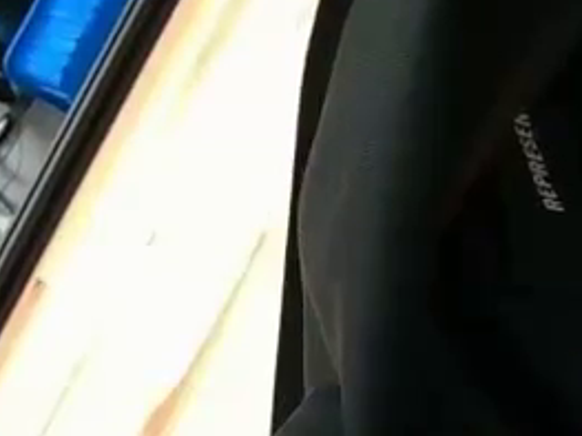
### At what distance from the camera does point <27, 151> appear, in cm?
273.8 cm

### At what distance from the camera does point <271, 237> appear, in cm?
31.5 cm

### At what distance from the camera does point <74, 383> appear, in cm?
37.2 cm

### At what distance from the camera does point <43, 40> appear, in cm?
152.3 cm

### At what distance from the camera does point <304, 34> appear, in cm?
36.0 cm

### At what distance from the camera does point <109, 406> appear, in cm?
34.4 cm

